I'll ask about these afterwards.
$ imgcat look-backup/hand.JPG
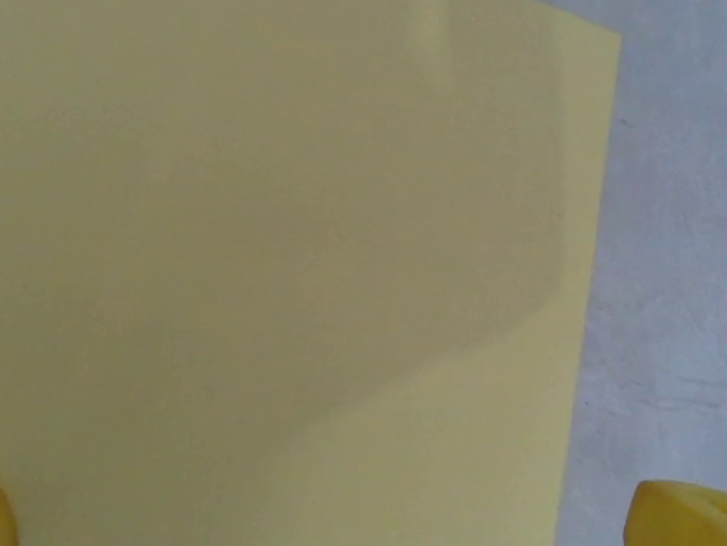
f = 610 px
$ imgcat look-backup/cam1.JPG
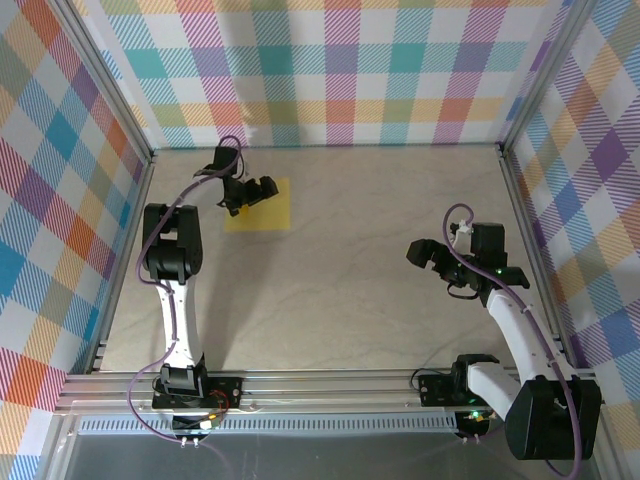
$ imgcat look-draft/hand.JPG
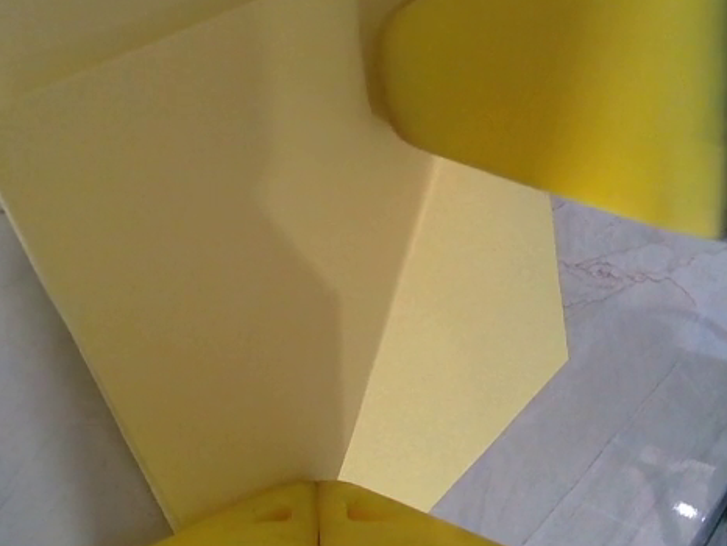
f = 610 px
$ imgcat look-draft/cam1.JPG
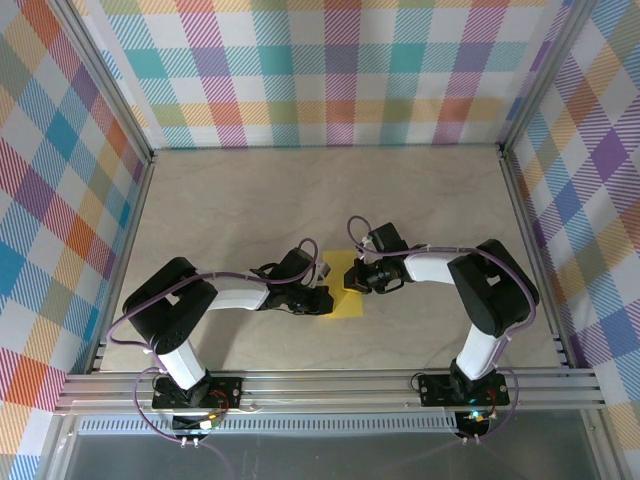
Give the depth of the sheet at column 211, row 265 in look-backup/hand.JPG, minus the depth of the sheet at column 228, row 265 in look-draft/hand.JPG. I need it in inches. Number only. 1.2
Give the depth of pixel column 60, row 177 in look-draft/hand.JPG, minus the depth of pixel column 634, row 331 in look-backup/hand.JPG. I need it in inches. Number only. -4.2
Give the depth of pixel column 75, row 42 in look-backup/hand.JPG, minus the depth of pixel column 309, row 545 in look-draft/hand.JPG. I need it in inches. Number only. 0.9
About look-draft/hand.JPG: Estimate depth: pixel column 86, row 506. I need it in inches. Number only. 2.7
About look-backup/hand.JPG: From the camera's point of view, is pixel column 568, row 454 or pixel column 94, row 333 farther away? pixel column 568, row 454
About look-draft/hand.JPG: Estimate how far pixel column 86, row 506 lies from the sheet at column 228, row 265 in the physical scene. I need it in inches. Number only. 1.3
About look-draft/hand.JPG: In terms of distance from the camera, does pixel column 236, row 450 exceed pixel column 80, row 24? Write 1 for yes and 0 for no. 1
